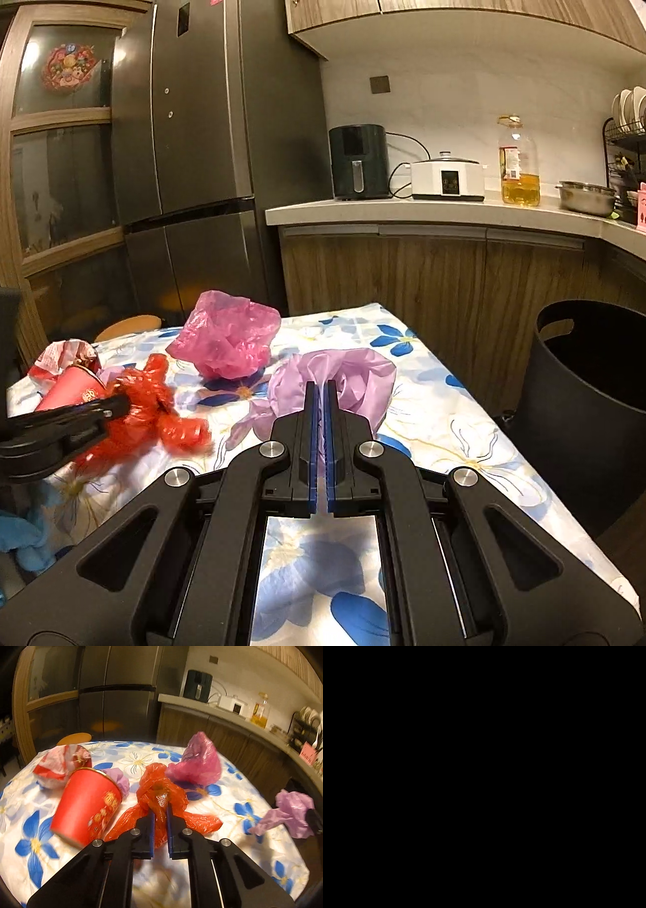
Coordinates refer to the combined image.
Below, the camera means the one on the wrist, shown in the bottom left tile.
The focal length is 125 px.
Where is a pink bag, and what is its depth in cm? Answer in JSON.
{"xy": [198, 761], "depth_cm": 16.1}
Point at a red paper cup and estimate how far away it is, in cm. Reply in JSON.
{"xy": [87, 805], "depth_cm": 10.8}
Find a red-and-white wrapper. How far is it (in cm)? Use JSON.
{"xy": [57, 765], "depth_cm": 13.8}
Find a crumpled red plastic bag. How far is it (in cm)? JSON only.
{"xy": [161, 785], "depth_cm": 13.0}
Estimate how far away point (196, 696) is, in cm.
81.5
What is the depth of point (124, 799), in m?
0.18
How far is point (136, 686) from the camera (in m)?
0.58
